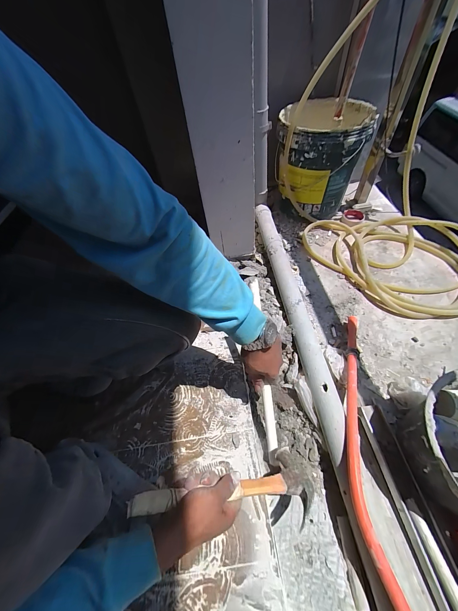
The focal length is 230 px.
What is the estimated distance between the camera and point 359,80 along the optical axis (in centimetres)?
76.2

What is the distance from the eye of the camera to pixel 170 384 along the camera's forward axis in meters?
0.577

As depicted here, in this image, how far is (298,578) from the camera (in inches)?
15.24

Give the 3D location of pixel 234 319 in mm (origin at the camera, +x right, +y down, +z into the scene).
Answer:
(9, 21, 363)

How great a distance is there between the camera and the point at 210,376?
580mm

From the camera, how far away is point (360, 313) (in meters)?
0.709

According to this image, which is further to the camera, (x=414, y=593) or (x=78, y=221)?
(x=414, y=593)

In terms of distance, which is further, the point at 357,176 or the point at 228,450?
the point at 357,176

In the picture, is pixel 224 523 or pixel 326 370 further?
pixel 326 370

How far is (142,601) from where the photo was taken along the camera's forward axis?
379 millimetres

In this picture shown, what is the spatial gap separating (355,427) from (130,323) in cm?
47.3

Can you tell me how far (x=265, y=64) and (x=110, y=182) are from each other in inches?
22.38

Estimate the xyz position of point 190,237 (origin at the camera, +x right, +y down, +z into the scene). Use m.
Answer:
(-0.051, -0.091, 0.312)

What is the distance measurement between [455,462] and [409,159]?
88.5 cm

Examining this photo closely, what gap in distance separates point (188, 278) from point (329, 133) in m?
0.683

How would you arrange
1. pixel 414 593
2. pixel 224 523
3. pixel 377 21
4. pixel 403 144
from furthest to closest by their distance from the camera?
pixel 403 144 > pixel 377 21 > pixel 414 593 > pixel 224 523

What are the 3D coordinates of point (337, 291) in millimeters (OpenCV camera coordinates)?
(357, -47, 761)

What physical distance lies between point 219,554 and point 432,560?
0.352 metres

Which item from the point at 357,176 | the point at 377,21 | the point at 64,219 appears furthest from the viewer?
the point at 357,176

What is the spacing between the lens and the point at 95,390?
56.6cm

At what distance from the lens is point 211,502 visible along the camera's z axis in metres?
0.321

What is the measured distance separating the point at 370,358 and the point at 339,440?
0.260 meters

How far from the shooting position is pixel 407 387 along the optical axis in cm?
54.2
